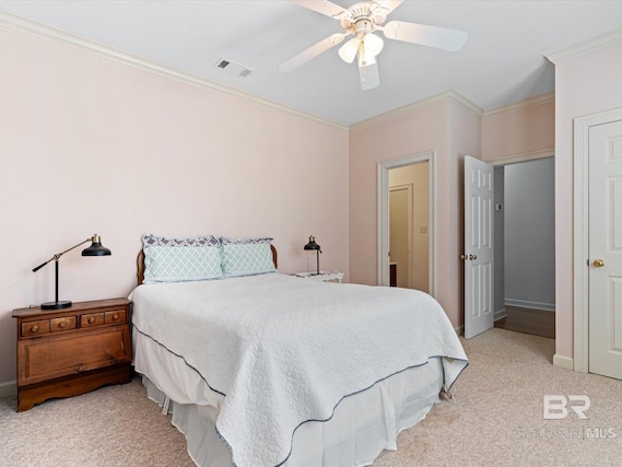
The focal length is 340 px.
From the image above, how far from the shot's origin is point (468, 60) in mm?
3127

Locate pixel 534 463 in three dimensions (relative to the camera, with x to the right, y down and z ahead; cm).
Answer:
(111, 115, 172)

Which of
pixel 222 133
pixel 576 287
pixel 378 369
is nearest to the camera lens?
pixel 378 369

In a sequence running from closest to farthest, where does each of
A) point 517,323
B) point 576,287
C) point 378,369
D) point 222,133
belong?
point 378,369 < point 576,287 < point 222,133 < point 517,323

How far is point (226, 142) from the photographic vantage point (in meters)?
3.66

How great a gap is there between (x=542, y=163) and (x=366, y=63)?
446 centimetres

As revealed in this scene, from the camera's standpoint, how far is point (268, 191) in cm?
404

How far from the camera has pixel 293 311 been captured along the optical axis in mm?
1819

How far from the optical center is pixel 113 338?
2524mm

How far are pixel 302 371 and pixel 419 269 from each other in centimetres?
481

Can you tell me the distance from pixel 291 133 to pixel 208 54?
150cm

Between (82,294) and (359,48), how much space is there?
2.81 meters

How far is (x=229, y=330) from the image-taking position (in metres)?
1.60

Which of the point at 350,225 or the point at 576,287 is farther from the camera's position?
the point at 350,225

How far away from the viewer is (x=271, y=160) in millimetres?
4079

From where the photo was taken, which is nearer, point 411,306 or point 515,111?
point 411,306

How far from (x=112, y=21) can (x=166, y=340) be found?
2.37m

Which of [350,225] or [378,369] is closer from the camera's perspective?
[378,369]

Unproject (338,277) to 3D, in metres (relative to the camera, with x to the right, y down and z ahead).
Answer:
(0.34, 0.54, 4.21)

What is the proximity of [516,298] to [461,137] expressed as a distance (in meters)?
3.15

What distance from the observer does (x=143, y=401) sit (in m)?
2.32

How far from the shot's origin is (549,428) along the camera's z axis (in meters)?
2.04

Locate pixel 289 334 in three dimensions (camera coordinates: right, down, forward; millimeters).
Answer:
(-99, 453, 1520)
